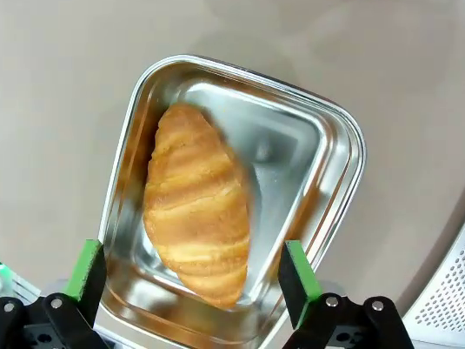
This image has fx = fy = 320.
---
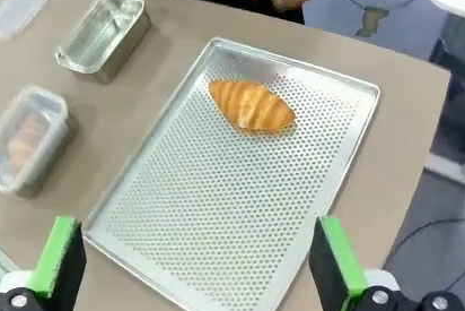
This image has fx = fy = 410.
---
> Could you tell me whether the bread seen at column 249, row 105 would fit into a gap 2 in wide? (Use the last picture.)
No
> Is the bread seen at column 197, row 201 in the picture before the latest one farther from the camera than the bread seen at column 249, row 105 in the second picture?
No
